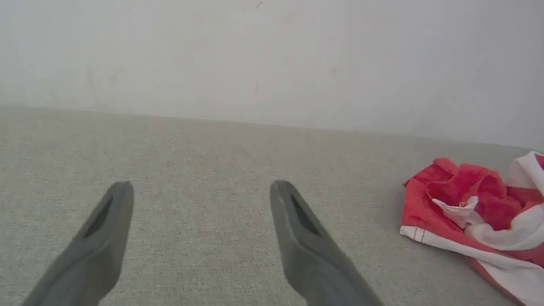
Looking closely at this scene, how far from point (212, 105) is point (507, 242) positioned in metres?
0.430

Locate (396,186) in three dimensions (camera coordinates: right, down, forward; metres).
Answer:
(0.119, 0.033, 0.358)

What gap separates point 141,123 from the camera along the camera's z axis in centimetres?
36.4

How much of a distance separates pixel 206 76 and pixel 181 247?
1.203 feet

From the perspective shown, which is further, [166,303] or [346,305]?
[166,303]

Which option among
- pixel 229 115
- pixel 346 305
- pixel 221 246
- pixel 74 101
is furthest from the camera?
pixel 229 115

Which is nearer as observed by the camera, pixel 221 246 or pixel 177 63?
pixel 221 246

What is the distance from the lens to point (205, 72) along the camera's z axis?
0.532 meters

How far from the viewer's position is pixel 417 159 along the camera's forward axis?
42.6 centimetres

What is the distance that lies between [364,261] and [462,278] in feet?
0.242

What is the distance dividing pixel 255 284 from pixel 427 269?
0.132 metres

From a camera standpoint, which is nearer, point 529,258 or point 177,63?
point 529,258

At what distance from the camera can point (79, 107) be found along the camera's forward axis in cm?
50.7

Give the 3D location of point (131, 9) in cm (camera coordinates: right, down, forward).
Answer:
(-19.5, -20.1, 44.4)

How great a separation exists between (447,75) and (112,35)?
1.926 feet

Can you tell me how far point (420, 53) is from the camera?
62.4 centimetres

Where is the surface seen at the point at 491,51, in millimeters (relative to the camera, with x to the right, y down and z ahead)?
(389, -182, 662)

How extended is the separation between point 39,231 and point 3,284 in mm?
42

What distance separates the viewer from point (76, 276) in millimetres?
63

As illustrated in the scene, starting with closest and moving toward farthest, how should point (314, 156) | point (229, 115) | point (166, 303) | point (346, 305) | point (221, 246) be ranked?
point (346, 305) → point (166, 303) → point (221, 246) → point (314, 156) → point (229, 115)

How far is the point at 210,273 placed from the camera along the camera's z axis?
0.703 ft

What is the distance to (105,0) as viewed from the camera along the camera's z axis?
426 millimetres

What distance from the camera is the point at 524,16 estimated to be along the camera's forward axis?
24.95 inches
